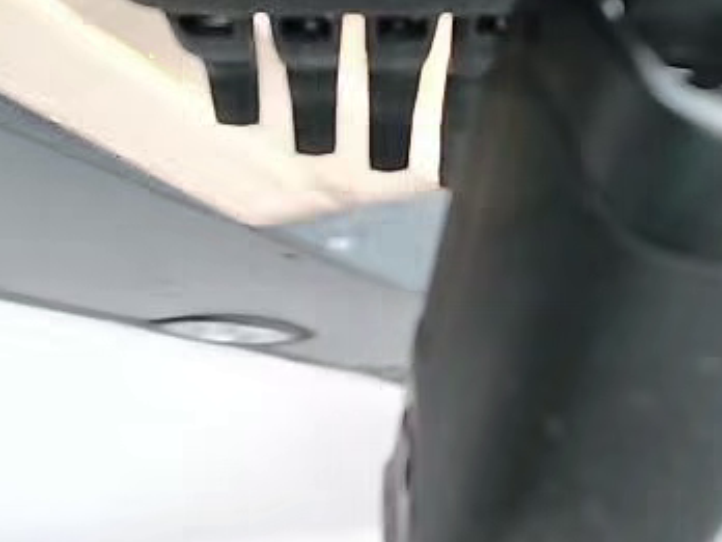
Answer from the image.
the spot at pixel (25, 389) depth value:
694 millimetres.
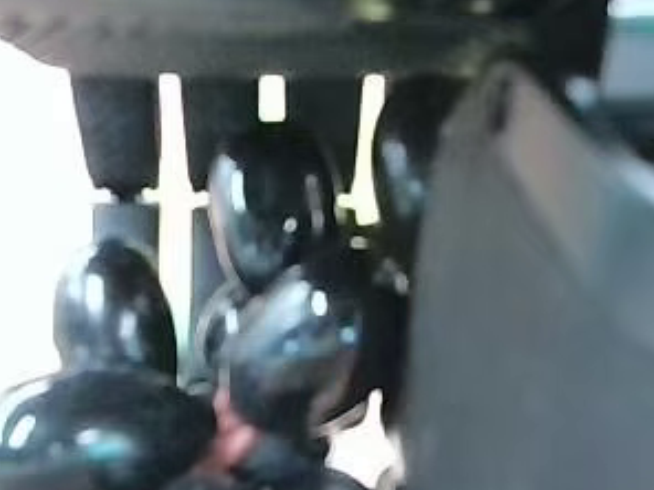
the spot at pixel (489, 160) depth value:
63 millimetres.
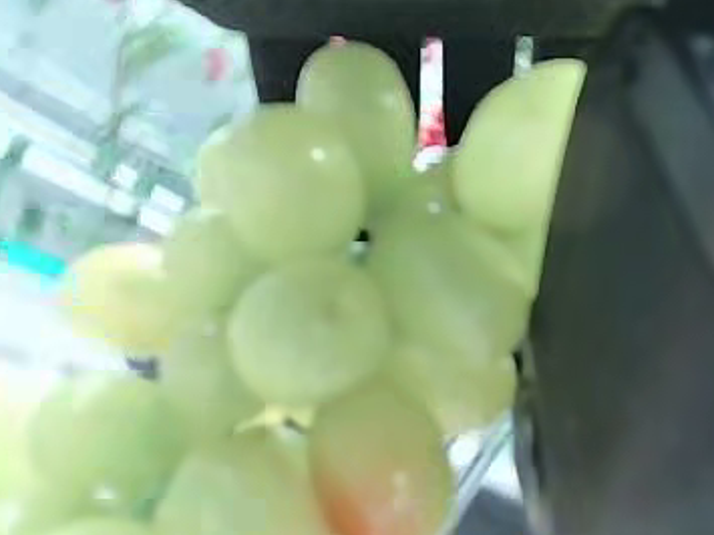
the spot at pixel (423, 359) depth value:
85 millimetres.
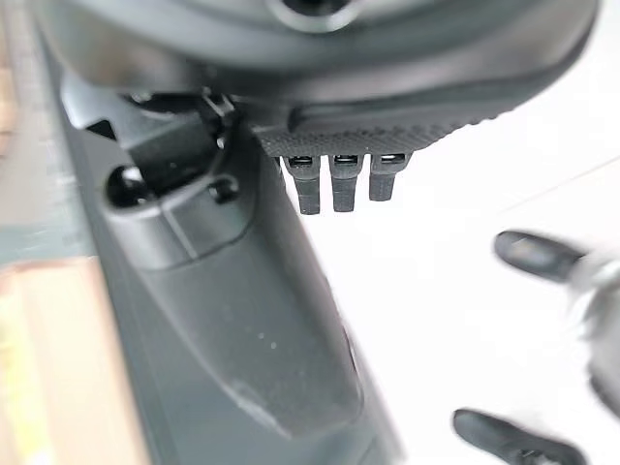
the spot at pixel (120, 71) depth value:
47 millimetres.
